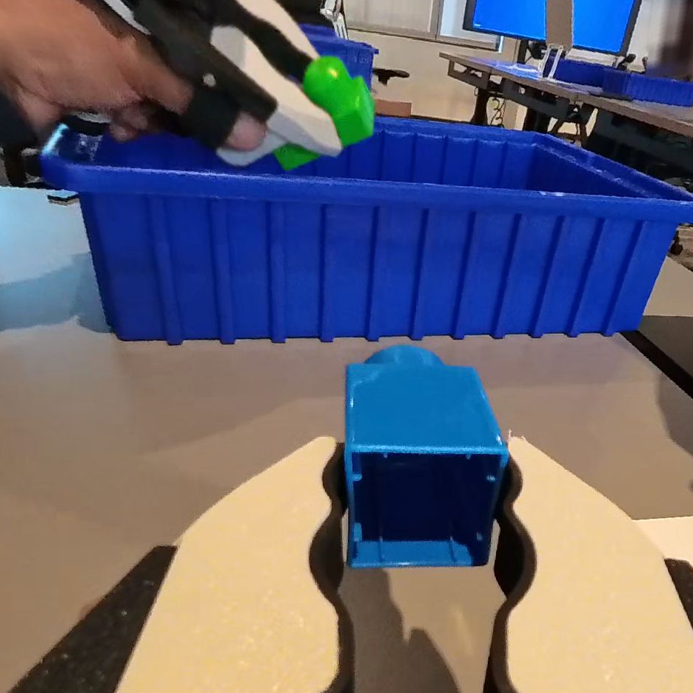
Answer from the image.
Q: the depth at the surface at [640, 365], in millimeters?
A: Roughly 421 millimeters.
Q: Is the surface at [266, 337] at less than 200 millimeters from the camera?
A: No
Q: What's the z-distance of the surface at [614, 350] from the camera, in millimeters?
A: 441 millimeters.
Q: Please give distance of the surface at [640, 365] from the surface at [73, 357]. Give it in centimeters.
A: Just about 37.5 centimeters.
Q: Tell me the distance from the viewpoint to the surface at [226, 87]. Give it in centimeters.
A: Depth: 34.5 centimeters.
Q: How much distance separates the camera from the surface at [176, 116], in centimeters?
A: I'd say 39.1 centimeters.
